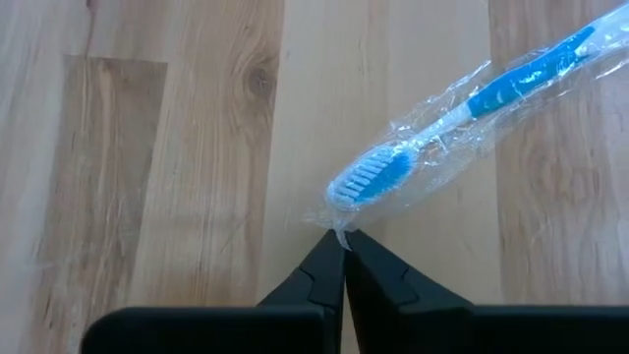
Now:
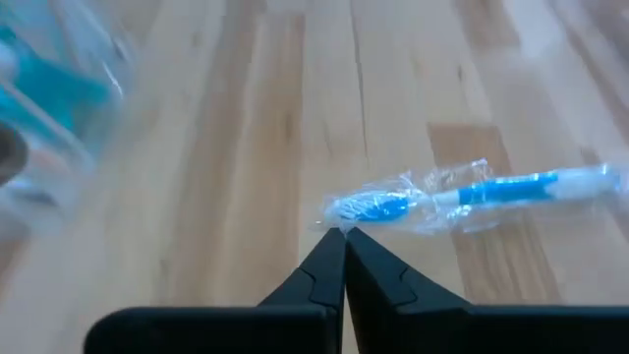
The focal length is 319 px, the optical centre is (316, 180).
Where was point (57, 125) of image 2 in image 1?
out of view
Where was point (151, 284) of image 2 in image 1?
[77, 35]
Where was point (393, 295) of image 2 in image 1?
on the gripper
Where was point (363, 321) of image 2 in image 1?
on the gripper
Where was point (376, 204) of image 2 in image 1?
moved
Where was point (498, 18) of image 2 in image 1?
out of view
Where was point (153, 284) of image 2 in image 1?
[80, 35]
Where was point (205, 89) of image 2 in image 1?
out of view
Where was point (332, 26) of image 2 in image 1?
out of view
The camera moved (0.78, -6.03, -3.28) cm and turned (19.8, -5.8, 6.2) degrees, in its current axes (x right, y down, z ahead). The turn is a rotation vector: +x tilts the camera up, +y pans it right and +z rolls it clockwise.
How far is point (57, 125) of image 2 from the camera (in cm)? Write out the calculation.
Match in image 1: out of view, so can't triangulate
Depth by eye ≈ 21.6 cm
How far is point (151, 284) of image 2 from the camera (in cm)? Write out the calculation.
Match in image 1: (77, 35)
Lens distortion: small
Without the rotation = (77, 35) rotated by (-19.8, 5.8, -6.2) degrees = (132, 180)
Shift in y = 180 − 284 = -104 px
Pixels from centre = 180 − 180 = 0 px
Depth = (focal length × move down − pixels from centre × move ahead) / shift = (319 × (-6.03) − 0 × (-3.28)) / (-104) = (-1923.57 − 0) / (-104) = -1923.57 / (-104) = 18.5 cm
